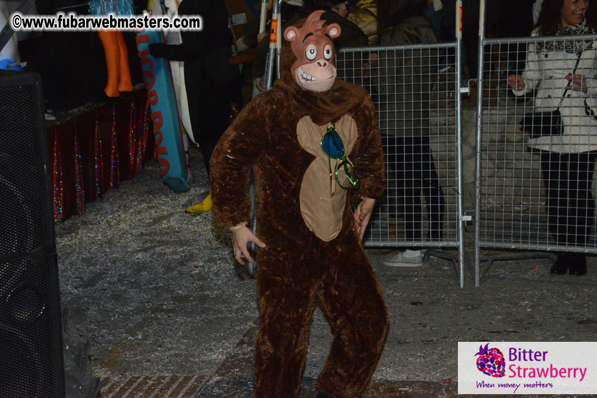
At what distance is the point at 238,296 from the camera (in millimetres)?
4703

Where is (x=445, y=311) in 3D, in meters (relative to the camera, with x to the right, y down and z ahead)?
(0.92, 0.70, 4.25)

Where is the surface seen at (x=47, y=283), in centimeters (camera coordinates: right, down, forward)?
(-83, 28, 224)

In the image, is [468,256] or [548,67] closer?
[548,67]

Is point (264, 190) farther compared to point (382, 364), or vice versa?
point (382, 364)

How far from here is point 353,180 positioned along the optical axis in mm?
2898

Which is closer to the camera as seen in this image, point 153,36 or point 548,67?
point 548,67

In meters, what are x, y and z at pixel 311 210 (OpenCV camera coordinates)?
(0.06, 0.05, 2.83)

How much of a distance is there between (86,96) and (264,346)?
4.71 m

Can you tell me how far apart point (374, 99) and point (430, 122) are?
0.42 meters

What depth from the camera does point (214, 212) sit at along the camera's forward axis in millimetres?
2857

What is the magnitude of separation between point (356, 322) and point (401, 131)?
200cm

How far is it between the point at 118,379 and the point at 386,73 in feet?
8.36

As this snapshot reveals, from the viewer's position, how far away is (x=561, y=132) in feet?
14.6

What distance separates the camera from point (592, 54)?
14.1 feet

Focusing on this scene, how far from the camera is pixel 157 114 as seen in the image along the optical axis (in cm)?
698

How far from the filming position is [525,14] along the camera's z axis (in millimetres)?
6855

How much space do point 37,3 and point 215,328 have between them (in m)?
3.95

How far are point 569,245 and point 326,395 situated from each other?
240 centimetres

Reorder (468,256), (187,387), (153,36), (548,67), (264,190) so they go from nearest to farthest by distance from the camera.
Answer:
(264,190) → (187,387) → (548,67) → (468,256) → (153,36)

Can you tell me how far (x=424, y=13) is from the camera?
4.78 metres

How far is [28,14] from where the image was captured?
605 cm

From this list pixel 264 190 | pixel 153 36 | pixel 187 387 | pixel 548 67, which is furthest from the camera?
pixel 153 36
